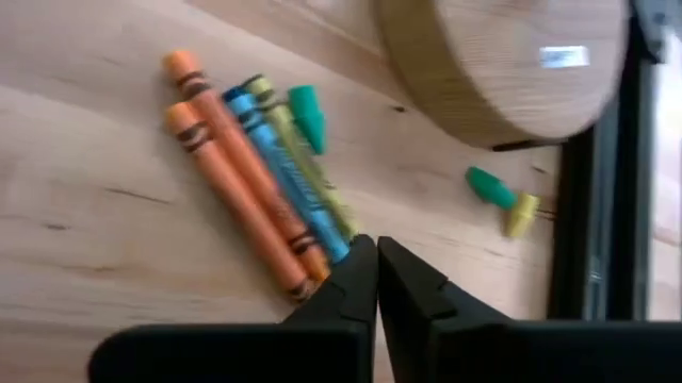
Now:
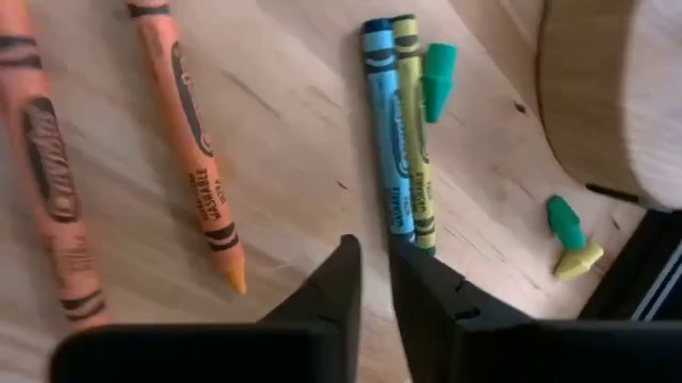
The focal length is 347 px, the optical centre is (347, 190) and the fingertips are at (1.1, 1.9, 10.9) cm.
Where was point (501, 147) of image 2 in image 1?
[399, 147]
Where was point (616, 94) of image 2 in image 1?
[456, 68]
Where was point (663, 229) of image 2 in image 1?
[578, 156]
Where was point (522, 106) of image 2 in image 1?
[400, 107]
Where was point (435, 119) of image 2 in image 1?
[322, 150]
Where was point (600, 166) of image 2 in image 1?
[489, 128]
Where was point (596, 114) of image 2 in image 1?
[452, 89]
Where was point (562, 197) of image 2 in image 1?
[475, 167]
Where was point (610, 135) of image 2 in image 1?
[477, 101]
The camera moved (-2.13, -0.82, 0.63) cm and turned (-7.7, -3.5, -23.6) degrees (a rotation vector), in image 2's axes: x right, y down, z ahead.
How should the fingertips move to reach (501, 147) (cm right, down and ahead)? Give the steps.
Same point in image 1: (399, 147)
Lens distortion: small
Without the rotation = (399, 147) rotated by (7.7, 3.5, 23.6) degrees = (445, 129)
Parallax in x = 445 − 501 = -56 px
Pixels from centre = 445 − 347 = 98 px
Depth = (focal length × move right − pixels from centre × move ahead) ÷ parallax = (347 × (-2.13) − 98 × 0.63) ÷ (-56) = (-739.11 − 61.74) ÷ (-56) = -800.85 ÷ (-56) = 14.3 cm
Right of the camera = (x − centre x) × depth ÷ focal length = (501 − 347) × 14.3 ÷ 347 = 6.3 cm
Down from the camera = (y − centre y) × depth ÷ focal length = (147 − 190) × 14.3 ÷ 347 = -1.8 cm
From the fingertips = (right, down, depth) − fingertips = (6.3, -1.8, 14.3) − (1.1, 1.9, 10.9) = (5.2, -3.7, 3.4) cm
Would closing now pinch that exact spot? no
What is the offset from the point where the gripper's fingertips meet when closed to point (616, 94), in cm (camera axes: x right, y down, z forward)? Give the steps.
Same point in image 1: (456, 68)
Lens distortion: small
Without the rotation = (456, 68) rotated by (7.7, 3.5, 23.6) degrees = (538, 74)
Parallax in x = 538 − 616 = -78 px
Pixels from centre = 538 − 347 = 191 px
Depth = (focal length × move right − pixels from centre × move ahead) ÷ parallax = (347 × (-2.13) − 191 × 0.63) ÷ (-78) = (-739.11 − 120.33) ÷ (-78) = -859.44 ÷ (-78) = 11.0 cm
Right of the camera = (x − centre x) × depth ÷ focal length = (616 − 347) × 11.0 ÷ 347 = 8.5 cm
Down from the camera = (y − centre y) × depth ÷ focal length = (94 − 190) × 11.0 ÷ 347 = -3.0 cm
From the fingertips = (right, down, depth) − fingertips = (8.5, -3.0, 11.0) − (1.1, 1.9, 10.9) = (7.4, -4.9, 0.1) cm
Would closing now pinch that exact spot? no
